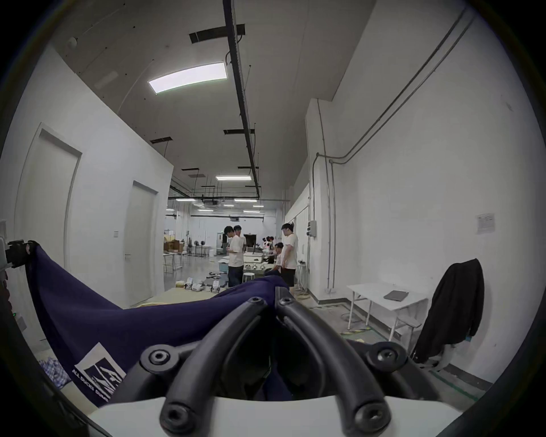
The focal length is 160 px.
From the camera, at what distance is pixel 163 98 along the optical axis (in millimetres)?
3062

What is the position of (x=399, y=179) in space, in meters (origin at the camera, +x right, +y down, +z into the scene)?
(1.744, -0.553, 1.759)

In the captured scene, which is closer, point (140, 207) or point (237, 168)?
point (140, 207)

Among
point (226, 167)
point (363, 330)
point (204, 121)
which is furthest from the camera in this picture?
point (226, 167)

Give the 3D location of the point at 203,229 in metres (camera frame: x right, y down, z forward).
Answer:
(-3.159, 0.457, 6.914)

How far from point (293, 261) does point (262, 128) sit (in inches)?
176.24

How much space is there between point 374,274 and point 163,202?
4.470 meters

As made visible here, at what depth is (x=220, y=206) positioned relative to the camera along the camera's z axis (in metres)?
7.214

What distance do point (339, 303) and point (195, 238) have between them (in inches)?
248.29

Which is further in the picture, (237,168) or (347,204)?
(237,168)

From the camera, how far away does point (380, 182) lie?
7.237 ft

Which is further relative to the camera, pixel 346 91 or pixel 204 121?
pixel 204 121

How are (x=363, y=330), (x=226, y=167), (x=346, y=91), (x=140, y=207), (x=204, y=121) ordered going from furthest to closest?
(x=226, y=167)
(x=204, y=121)
(x=346, y=91)
(x=140, y=207)
(x=363, y=330)

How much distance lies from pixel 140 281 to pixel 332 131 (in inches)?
220.74

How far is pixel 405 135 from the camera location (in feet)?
4.884

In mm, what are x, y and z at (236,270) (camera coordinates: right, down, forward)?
(-932, 1300, 3888)

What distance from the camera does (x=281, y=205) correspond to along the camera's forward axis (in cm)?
738.5

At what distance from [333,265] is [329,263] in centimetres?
10.5

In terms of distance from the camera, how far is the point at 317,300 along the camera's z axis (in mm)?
3183

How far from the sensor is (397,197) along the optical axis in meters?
1.819

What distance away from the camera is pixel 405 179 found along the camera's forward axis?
1622mm

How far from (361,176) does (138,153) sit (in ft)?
13.888

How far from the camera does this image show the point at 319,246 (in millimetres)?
3440
